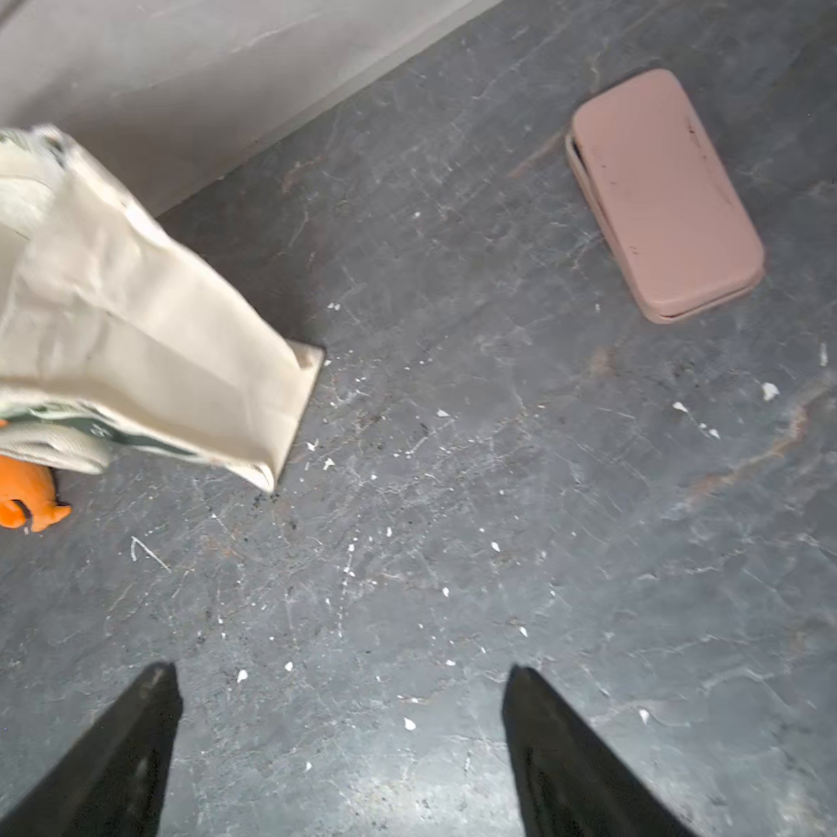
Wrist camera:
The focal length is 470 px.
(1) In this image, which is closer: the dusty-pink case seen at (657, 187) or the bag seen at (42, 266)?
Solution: The bag.
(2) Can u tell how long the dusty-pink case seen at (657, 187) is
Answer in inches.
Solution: 6.7 in.
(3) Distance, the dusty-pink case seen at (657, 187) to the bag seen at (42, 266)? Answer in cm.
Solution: 38.7 cm.
